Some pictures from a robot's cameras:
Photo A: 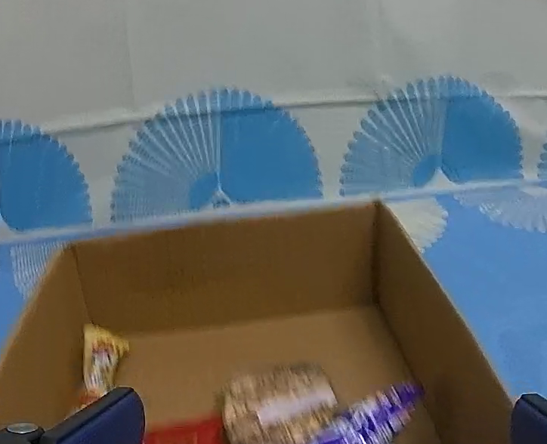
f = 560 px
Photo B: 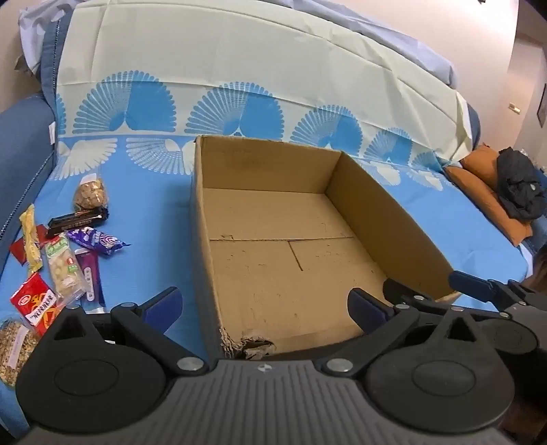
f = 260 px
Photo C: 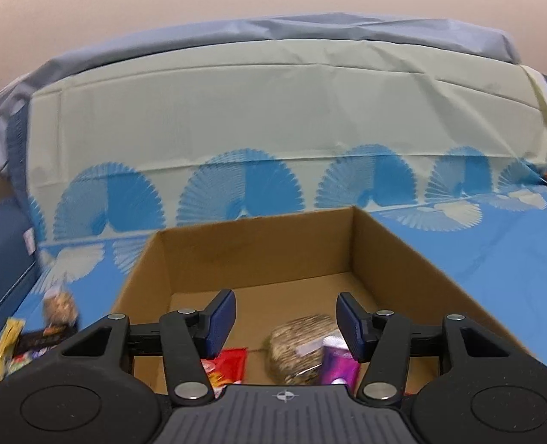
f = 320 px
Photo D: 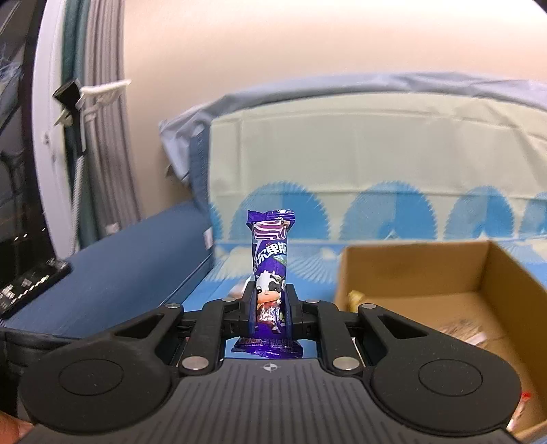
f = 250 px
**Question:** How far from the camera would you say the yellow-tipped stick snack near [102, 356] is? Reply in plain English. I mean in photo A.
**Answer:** Roughly 43.0 centimetres from the viewpoint.

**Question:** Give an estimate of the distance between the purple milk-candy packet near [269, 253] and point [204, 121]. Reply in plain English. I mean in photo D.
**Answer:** Roughly 70.8 centimetres in a straight line.

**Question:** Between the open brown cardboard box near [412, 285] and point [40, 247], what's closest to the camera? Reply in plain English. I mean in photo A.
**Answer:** It's the open brown cardboard box near [412, 285].

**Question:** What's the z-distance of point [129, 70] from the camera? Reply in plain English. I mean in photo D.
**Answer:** Approximately 87.0 centimetres.

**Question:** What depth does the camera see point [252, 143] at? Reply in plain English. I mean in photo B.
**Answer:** Its depth is about 40.6 centimetres.

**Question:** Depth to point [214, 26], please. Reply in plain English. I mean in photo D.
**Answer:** Somewhere near 73.9 centimetres.

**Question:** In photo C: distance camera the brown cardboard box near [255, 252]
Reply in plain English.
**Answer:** The brown cardboard box near [255, 252] sits about 43.2 centimetres away.

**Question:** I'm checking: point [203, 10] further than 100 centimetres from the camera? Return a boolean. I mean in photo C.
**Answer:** false

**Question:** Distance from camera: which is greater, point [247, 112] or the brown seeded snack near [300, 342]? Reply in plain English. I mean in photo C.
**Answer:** Probably point [247, 112].

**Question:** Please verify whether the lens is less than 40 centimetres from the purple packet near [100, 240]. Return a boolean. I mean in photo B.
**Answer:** true

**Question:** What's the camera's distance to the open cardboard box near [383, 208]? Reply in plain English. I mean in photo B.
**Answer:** About 37.5 centimetres.

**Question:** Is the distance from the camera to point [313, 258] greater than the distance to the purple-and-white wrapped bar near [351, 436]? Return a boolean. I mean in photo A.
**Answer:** true

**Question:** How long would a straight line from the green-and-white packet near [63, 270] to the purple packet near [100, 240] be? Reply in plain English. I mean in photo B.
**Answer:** About 7.3 centimetres apart.

